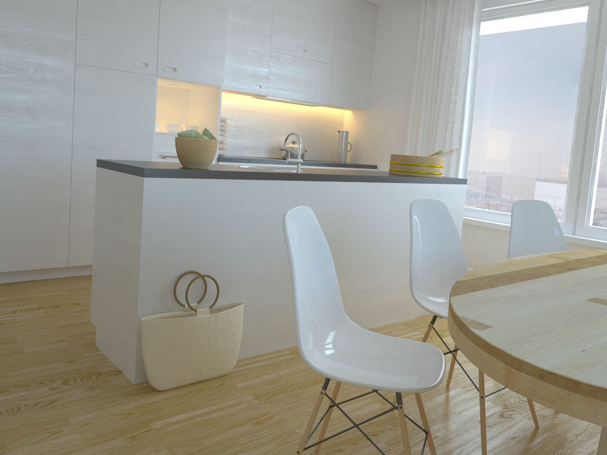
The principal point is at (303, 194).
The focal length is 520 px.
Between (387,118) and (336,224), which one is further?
(387,118)

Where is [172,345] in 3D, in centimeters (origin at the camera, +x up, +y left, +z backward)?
(-64, 56, -224)

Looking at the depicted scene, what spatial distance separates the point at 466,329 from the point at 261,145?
448cm

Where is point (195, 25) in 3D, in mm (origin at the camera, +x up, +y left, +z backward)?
(1357, 870, -4219)

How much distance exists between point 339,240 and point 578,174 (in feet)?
7.77

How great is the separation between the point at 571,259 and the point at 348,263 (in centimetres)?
129

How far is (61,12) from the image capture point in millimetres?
3582

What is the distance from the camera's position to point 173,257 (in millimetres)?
2349

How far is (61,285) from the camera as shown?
12.1ft

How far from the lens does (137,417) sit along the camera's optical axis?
2.03 m

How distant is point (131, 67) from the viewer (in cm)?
393

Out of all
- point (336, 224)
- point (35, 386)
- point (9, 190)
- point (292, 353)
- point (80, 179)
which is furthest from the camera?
point (80, 179)

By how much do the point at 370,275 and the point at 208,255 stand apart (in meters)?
1.15

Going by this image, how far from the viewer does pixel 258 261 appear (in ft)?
8.70

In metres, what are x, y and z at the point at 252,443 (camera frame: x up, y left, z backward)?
(-0.91, 0.18, -1.91)

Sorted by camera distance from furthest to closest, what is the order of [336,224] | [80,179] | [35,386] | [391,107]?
[391,107]
[80,179]
[336,224]
[35,386]

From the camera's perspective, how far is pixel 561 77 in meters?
4.34

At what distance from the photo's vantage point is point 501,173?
475 centimetres

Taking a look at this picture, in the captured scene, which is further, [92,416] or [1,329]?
[1,329]

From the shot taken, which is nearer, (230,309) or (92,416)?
(92,416)

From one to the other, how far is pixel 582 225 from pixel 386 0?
9.87 feet

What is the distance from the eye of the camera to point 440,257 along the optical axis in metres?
2.37

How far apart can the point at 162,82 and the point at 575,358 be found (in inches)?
159
